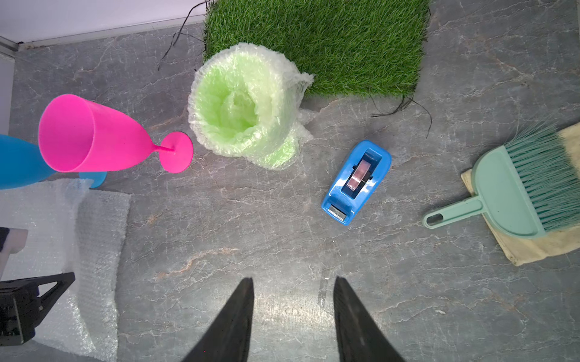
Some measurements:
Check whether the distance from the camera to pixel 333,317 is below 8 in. no
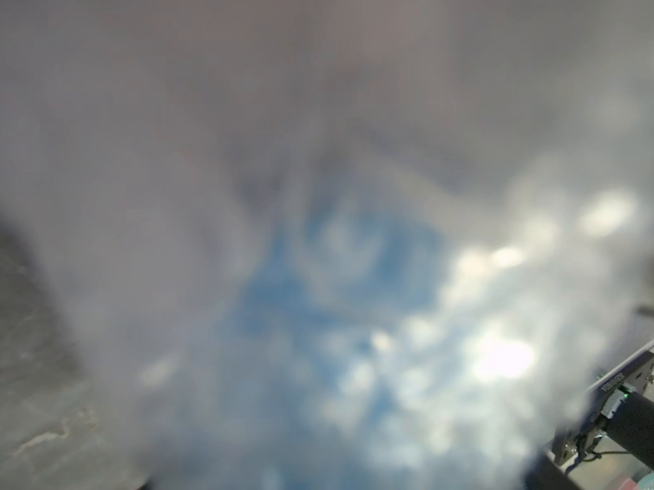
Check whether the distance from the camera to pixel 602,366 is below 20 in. yes
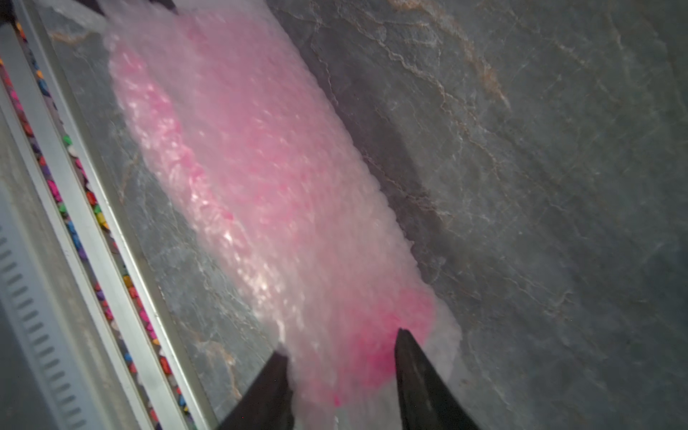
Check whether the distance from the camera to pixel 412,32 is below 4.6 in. no
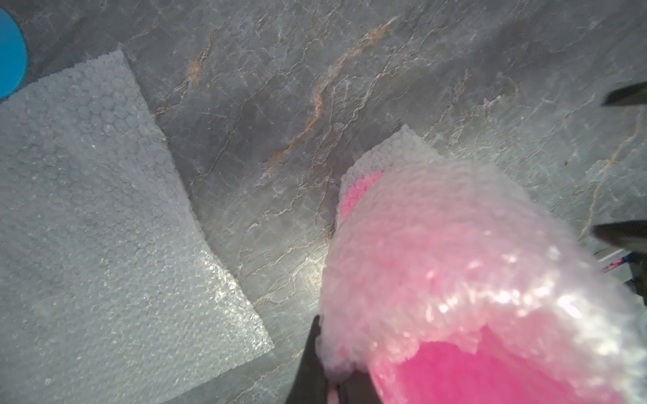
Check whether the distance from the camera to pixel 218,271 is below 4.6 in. no
